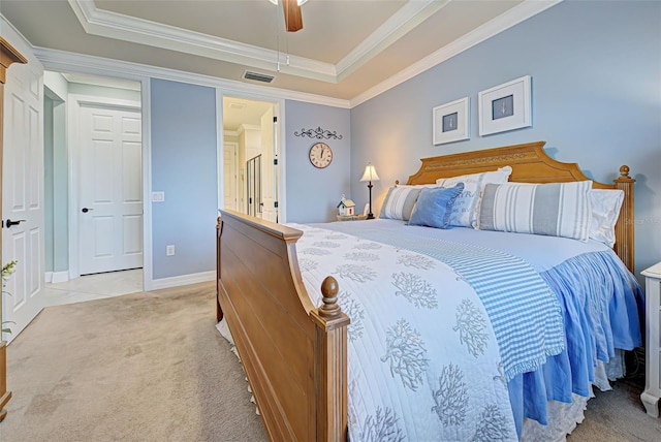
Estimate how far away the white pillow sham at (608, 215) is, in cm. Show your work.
Endpoints: (612, 189), (611, 248)
Real size ≈ 35.3 cm
Apparent size = √((612 - 611)² + (248 - 189)²) = 59 px
Focal length ≈ 290 px
Distance = focal length × real size / apparent size = 290 × 35.3 / 59 = 173.5 cm
